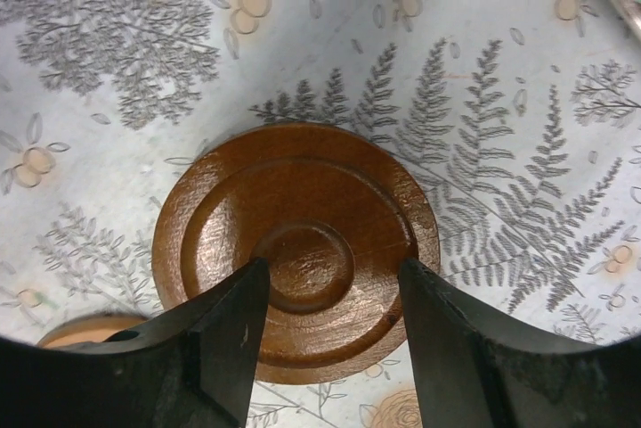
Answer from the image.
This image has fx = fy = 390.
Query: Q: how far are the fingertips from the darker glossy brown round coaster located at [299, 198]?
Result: 30 mm.
